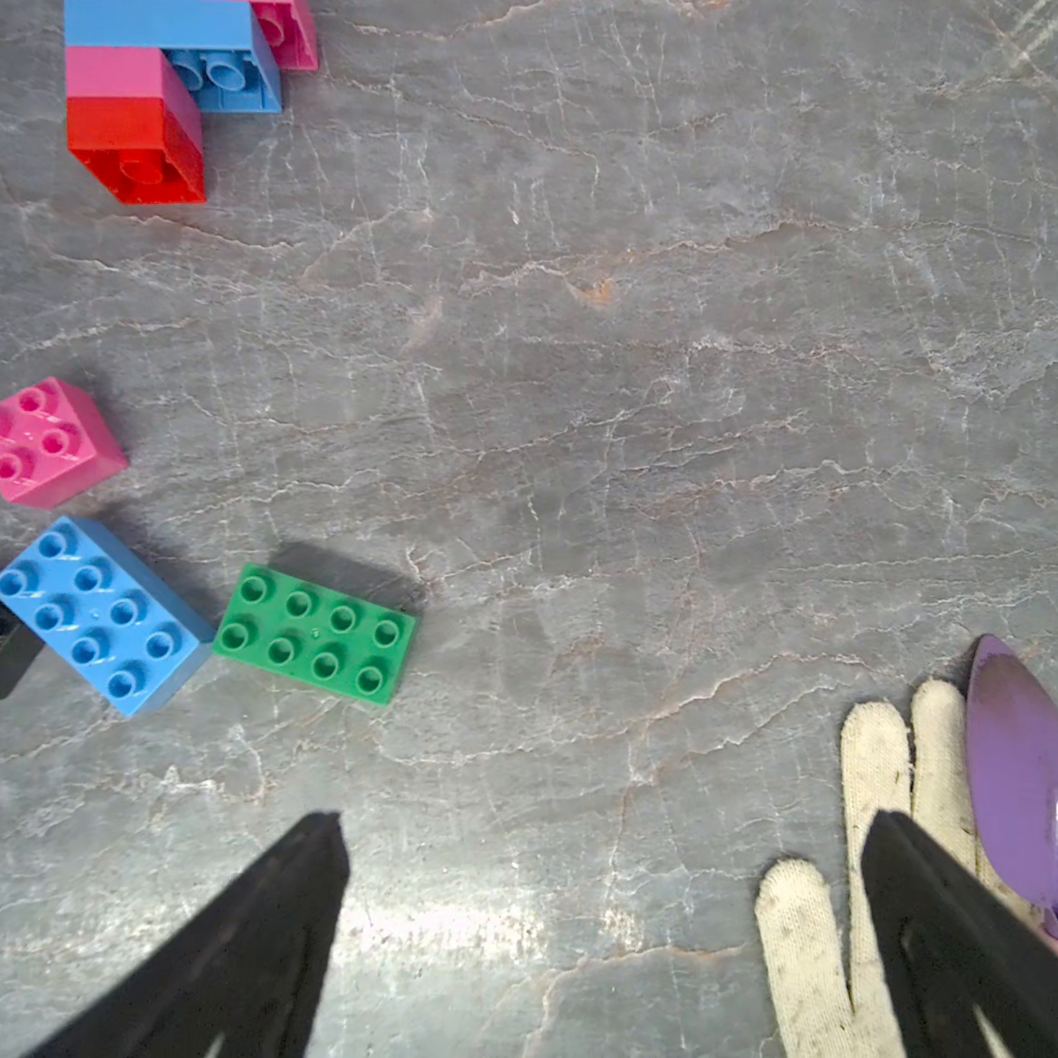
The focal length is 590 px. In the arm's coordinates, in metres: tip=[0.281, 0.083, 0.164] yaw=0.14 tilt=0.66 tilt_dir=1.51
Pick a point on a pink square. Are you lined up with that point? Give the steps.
Pink square: pixel (45, 443)
Going straight down, the gripper lands at: (544, 716)
Gap right in the image ~ -0.177 m
Gap up in the image ~ 0.090 m
Image right, in the arm's axes = (cos(yaw), sin(yaw)) = (cos(0.14), sin(0.14)) = (0.990, 0.140)
Image up, in the arm's axes = (-sin(yaw), cos(yaw)) = (-0.140, 0.990)
Move = gap right * image right + gap up * image up = -0.177 * (0.990, 0.140) + 0.090 * (-0.140, 0.990) = (-0.188, 0.064) m
New position = tip + move = (0.281, 0.083) + (-0.188, 0.064) = (0.093, 0.147) m
Length of the move = sqrt((-0.188)**2 + 0.064**2) = 0.199 m
Lined up (within 0.02 m)? 0.199 >= 0.02, so no
